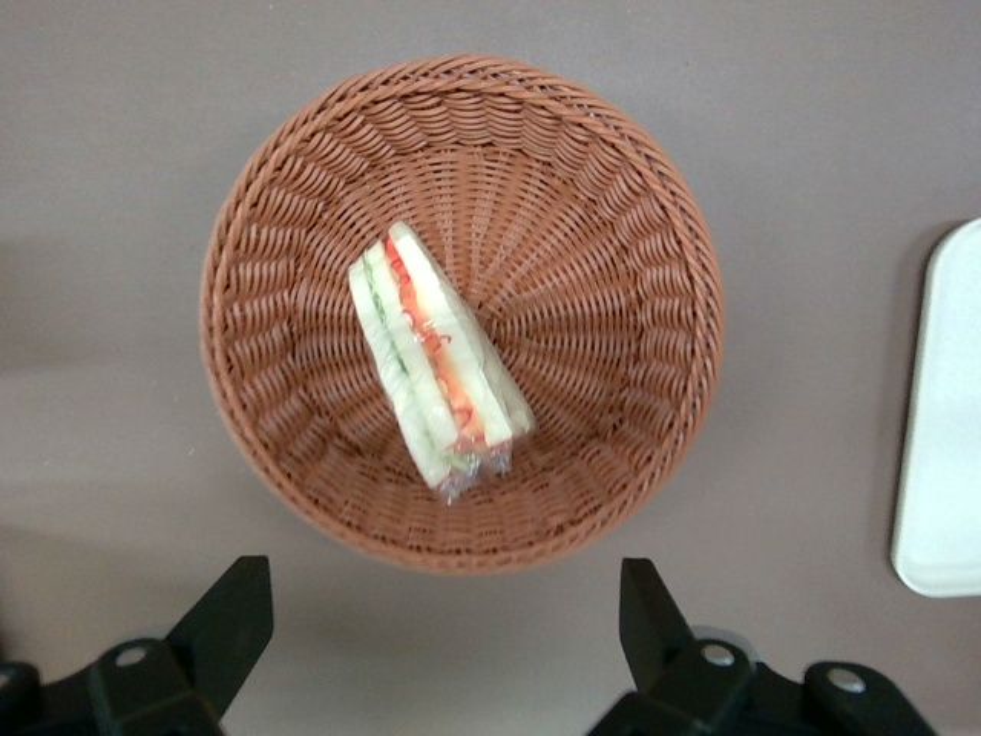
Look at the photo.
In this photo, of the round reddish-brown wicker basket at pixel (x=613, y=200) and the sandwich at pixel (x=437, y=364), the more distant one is the round reddish-brown wicker basket.
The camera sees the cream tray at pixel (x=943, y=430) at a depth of sixteen inches.
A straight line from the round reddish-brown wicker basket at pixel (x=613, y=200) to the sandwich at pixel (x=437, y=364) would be six inches long.
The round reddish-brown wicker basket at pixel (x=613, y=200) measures eleven inches across.
